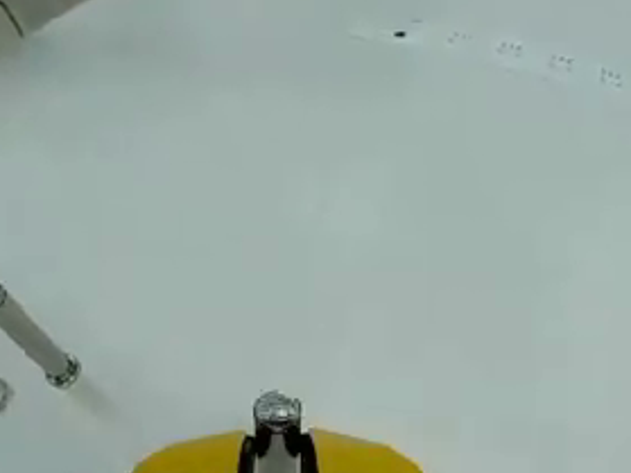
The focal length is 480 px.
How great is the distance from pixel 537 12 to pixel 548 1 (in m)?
0.05

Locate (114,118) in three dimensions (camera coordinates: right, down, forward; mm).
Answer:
(-146, -87, 321)

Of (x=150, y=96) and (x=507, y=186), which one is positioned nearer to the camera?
(x=507, y=186)

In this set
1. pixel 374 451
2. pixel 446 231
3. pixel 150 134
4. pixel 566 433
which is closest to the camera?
pixel 374 451

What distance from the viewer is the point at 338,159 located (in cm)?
26.0

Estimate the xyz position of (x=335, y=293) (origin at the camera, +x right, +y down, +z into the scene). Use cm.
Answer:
(0.9, 2.4, 20.0)

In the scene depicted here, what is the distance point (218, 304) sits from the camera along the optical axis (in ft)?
0.66

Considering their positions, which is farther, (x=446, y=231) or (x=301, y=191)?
(x=301, y=191)

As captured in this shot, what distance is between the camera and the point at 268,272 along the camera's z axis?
211 mm

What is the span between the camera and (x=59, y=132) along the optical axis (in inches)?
12.59

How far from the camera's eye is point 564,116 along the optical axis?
0.894 ft

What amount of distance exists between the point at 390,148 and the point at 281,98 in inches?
3.59

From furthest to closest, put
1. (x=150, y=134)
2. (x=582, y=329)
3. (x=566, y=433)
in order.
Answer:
(x=150, y=134) → (x=582, y=329) → (x=566, y=433)

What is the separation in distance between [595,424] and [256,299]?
14.8cm

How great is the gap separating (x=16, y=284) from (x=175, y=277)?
0.308 ft

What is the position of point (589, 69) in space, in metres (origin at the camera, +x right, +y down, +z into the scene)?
(0.218, -0.127, 0.315)

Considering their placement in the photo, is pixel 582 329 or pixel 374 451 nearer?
pixel 374 451

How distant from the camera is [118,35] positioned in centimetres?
44.9

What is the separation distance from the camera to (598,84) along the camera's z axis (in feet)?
0.98

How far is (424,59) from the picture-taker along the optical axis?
1.094 feet

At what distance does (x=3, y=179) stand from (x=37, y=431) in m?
0.21

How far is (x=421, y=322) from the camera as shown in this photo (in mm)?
186

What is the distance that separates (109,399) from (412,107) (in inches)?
9.29
